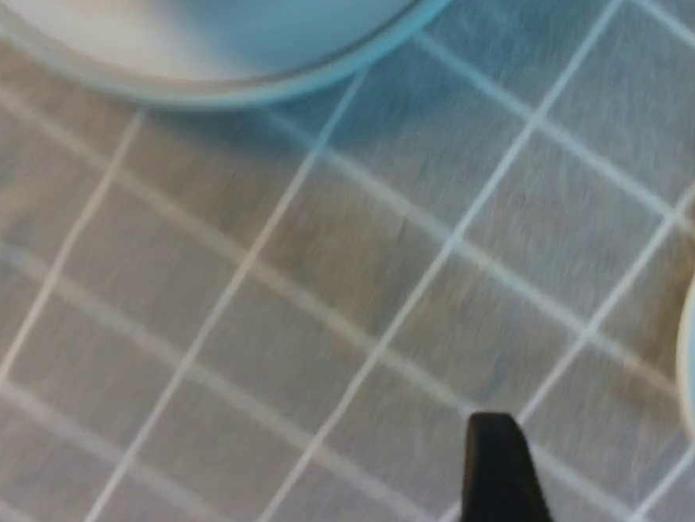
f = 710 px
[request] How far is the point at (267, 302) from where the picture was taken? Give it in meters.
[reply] Estimated at 0.218 m.
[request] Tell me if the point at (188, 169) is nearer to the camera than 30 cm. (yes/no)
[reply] yes
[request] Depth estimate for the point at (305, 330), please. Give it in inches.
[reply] 8.6 in.
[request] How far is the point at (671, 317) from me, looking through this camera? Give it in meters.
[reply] I'd estimate 0.206 m.
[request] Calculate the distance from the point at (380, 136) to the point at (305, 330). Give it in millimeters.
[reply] Just about 63 mm.
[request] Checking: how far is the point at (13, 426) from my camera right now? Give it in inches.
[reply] It's about 9.2 in away.
